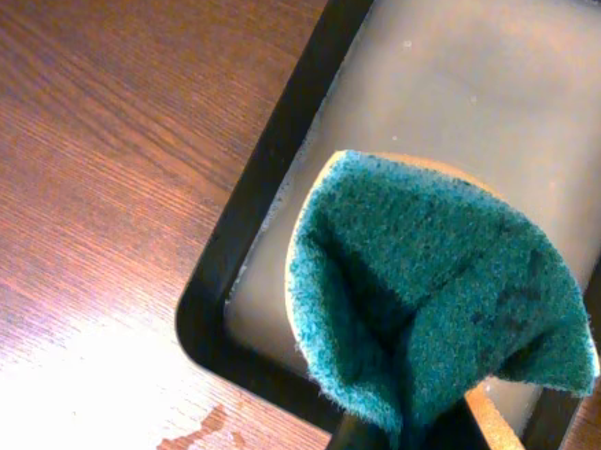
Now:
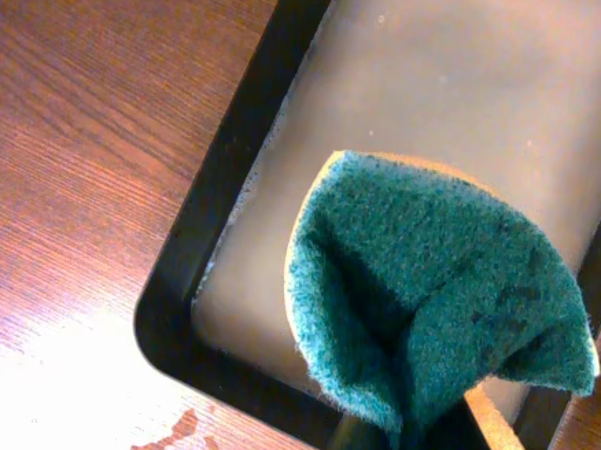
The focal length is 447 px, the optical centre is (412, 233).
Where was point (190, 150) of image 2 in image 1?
[226, 161]
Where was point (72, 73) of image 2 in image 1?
[119, 90]
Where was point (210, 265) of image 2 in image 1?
[243, 268]
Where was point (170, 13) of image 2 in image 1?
[211, 36]
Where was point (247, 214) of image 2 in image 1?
[279, 222]
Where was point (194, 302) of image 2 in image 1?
[227, 303]
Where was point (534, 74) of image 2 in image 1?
[548, 96]
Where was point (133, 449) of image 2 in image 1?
[164, 442]
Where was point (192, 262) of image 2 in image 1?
[228, 266]
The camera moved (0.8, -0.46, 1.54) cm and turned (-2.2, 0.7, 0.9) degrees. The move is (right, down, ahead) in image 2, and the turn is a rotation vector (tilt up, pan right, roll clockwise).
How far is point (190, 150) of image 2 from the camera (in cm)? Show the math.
Same point in image 1: (226, 161)
Lens distortion: small
Corrected for the turn = (226, 161) rotated by (2.2, -0.7, -0.9) degrees = (217, 146)
Shift in x = 217 - 190 = 27 px
Pixels from centre = 217 - 412 = -195 px
Depth = (focal length * move right - pixels from centre * move ahead) / shift = (447 * 0.8 - (-195) * 1.54) / 27 = (357.6 - (-300.3)) / 27 = 657.9 / 27 = 24.4 cm
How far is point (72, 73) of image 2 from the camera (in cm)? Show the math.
Same point in image 1: (119, 90)
Lens distortion: too large to triangulate
Estimated depth: about 24.8 cm
